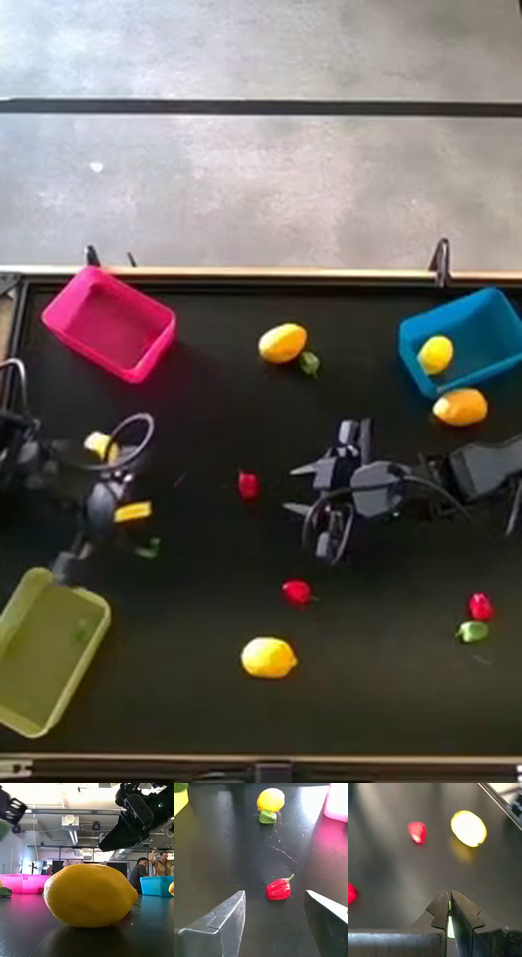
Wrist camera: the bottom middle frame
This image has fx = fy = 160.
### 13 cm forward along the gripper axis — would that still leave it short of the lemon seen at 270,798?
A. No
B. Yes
B

